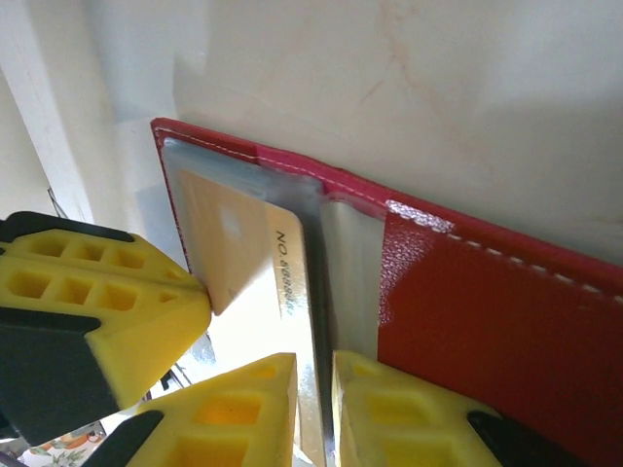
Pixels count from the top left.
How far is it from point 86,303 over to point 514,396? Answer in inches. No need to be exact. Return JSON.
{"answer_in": 4}

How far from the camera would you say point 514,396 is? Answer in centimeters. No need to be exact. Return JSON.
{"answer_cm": 6}

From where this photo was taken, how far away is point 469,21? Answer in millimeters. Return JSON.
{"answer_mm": 49}

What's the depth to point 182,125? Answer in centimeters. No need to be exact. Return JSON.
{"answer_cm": 12}

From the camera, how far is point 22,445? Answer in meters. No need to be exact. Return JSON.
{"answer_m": 0.12}

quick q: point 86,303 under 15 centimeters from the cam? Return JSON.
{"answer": true}

